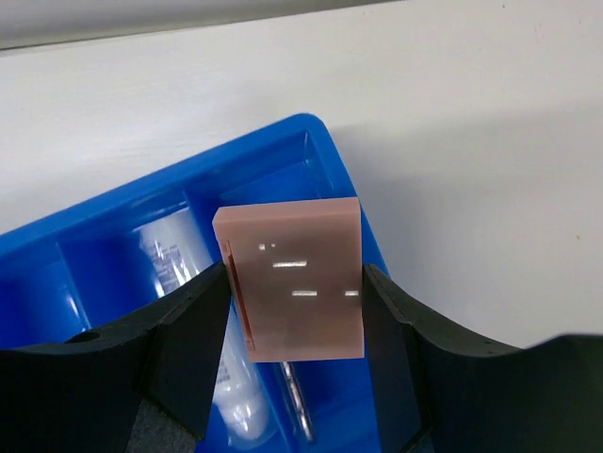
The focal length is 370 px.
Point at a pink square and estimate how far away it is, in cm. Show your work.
Pixel: (292, 255)
Edge pixels: (231, 284), (361, 277)
Apparent size = sqrt((361 - 231)**2 + (284 - 277)**2) = 130 px
Real size ~ 4.9 cm
Depth = focal length * real size / apparent size = 370 * 4.9 / 130 = 13.9 cm
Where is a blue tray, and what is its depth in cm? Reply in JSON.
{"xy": [73, 271], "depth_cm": 22.1}
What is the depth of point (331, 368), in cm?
27.6
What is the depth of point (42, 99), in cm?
27.9
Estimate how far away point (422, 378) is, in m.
0.07
